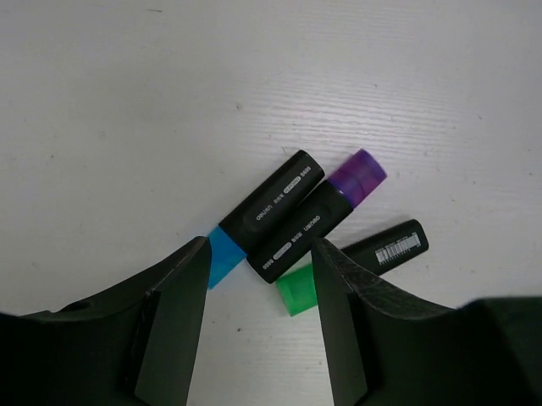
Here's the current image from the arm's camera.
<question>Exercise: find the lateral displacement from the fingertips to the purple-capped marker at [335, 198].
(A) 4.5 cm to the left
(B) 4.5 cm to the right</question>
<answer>(B) 4.5 cm to the right</answer>
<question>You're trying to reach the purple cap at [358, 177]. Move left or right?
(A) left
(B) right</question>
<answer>(B) right</answer>
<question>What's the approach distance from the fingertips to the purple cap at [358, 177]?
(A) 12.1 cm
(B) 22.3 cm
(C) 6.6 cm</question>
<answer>(C) 6.6 cm</answer>
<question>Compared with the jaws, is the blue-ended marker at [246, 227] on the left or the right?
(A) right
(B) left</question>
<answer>(B) left</answer>
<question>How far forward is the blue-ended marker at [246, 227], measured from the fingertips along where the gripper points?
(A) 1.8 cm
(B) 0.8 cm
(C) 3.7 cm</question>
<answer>(C) 3.7 cm</answer>
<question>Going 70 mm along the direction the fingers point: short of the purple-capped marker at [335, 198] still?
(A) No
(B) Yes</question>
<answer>(A) No</answer>
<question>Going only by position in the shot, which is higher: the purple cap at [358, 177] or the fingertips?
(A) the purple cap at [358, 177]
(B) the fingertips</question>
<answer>(A) the purple cap at [358, 177]</answer>
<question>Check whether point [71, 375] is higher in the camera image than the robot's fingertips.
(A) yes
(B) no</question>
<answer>(B) no</answer>
